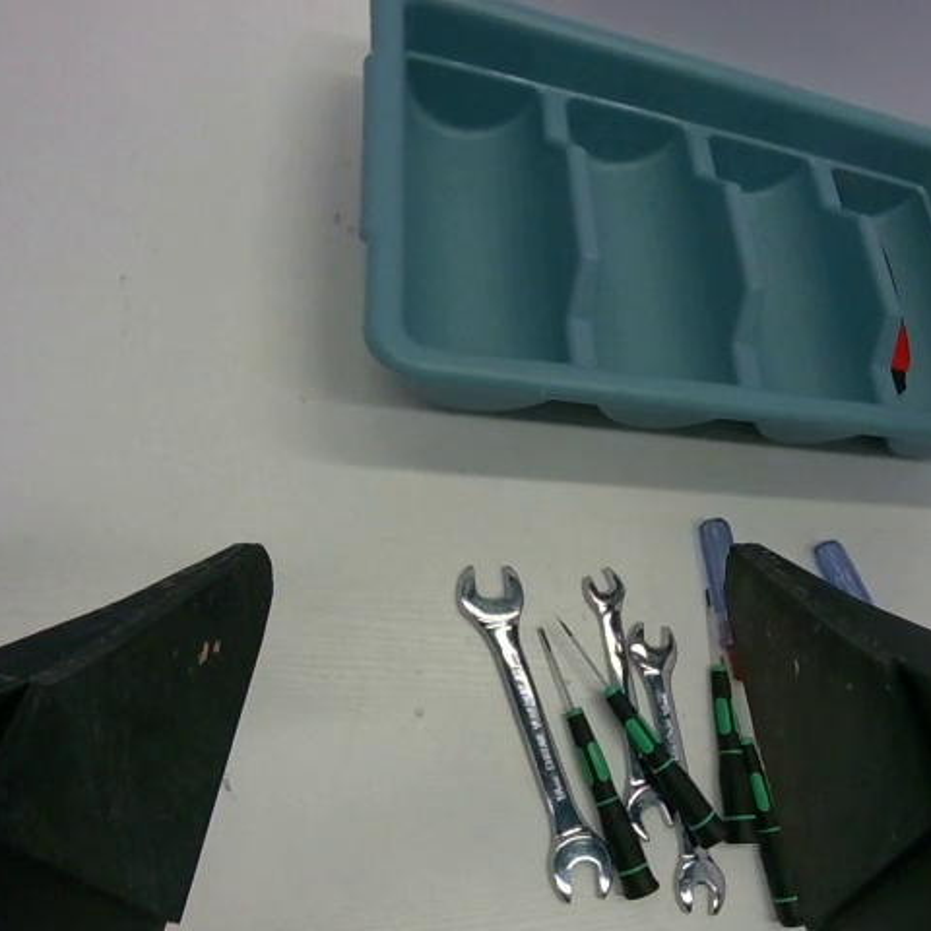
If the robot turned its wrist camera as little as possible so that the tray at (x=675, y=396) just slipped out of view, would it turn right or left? left
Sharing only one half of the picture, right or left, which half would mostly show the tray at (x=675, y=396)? right
